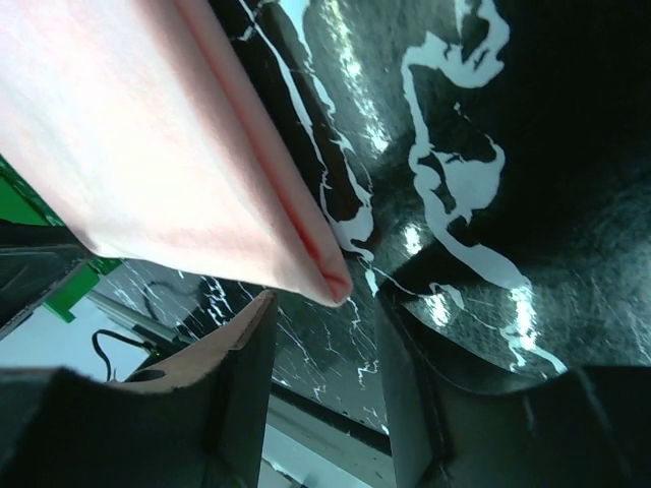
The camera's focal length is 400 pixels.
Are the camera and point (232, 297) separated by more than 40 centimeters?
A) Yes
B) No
B
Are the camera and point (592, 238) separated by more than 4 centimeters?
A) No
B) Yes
B
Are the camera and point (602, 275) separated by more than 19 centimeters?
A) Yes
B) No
B
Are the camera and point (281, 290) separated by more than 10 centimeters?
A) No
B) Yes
B
